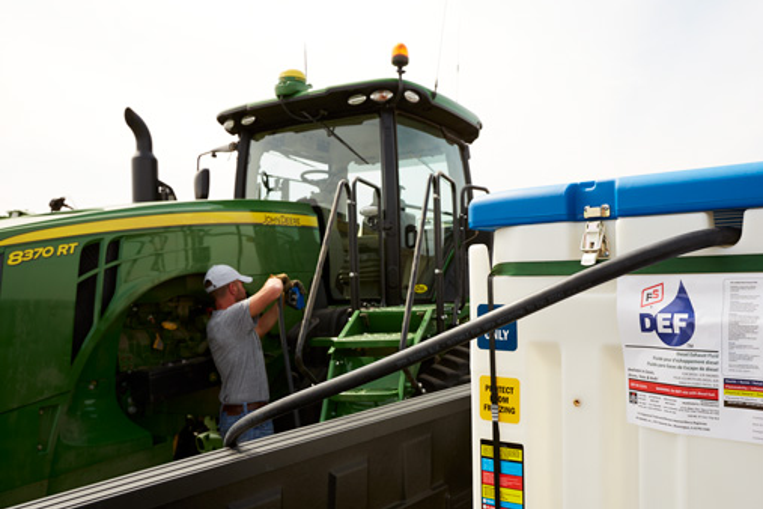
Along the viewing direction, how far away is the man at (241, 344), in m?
4.31 meters.
